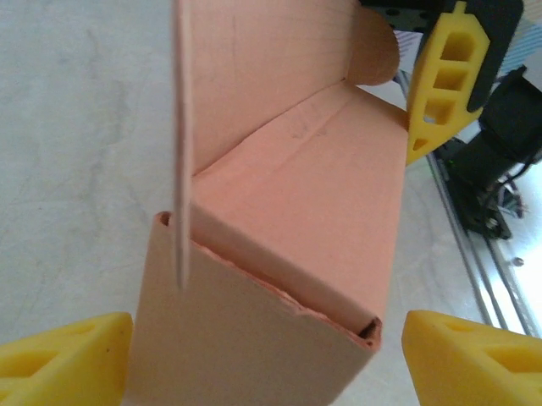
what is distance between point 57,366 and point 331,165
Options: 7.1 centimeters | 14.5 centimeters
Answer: 7.1 centimeters
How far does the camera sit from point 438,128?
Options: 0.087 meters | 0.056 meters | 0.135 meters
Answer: 0.135 meters
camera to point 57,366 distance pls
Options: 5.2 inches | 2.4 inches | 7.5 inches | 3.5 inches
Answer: 2.4 inches
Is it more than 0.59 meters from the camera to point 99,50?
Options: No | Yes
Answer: No
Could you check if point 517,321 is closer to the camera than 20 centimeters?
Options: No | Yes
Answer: No
